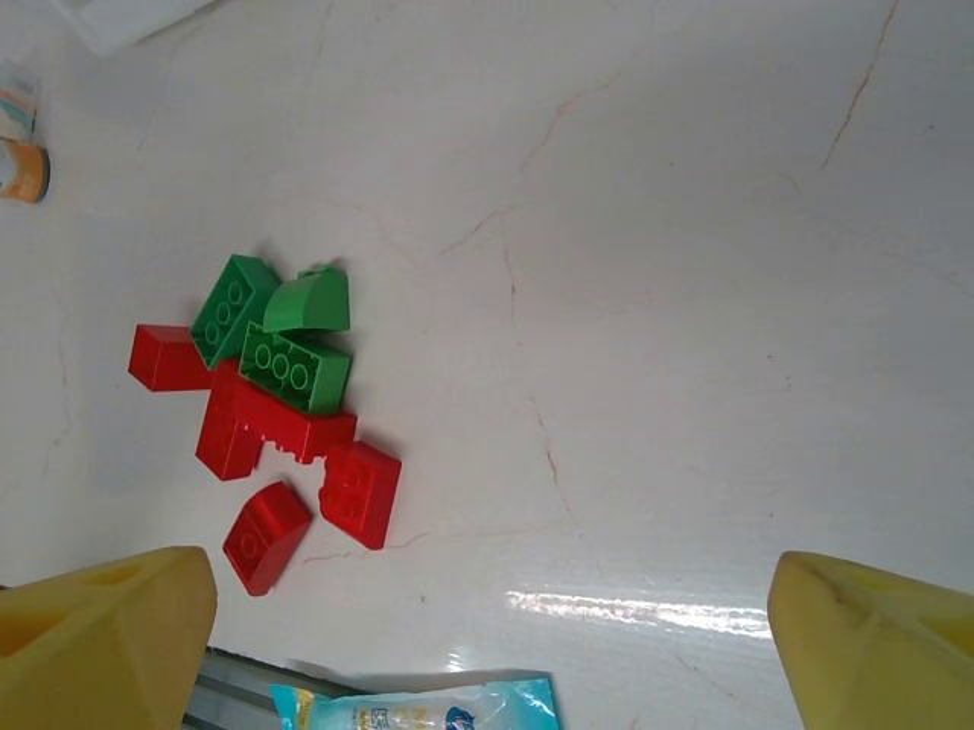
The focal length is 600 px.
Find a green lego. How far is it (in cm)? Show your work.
Position in the image: (309, 303)
Edge pixels: (269, 300), (347, 298)
Size in the image = √((347 - 269)² + (300 - 298)²) = 78 px
Actual size ≈ 3.9 cm
Depth = focal length · actual size / size in the image = 600 · 3.9 / 78 = 30.0 cm
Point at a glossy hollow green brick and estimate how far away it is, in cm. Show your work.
Position in the image: (245, 288)
Edge pixels: (204, 360), (262, 260)
Size in the image = √((262 - 204)² + (360 - 260)²) = 116 px
Actual size ≈ 6.9 cm
Depth = focal length · actual size / size in the image = 600 · 6.9 / 116 = 35.7 cm
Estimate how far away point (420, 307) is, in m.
0.286
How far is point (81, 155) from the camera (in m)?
0.498
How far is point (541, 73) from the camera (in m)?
0.249
